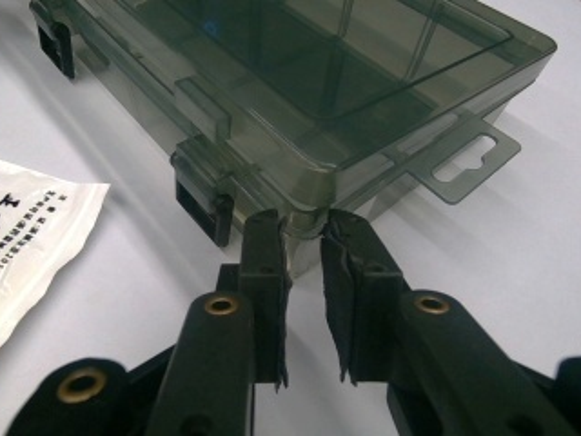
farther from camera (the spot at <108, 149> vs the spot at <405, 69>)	The spot at <405, 69>.
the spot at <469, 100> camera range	11 centimetres.
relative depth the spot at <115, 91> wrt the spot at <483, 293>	3 centimetres.
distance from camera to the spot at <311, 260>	12 centimetres.
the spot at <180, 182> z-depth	12 centimetres.
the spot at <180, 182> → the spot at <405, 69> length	14 centimetres.
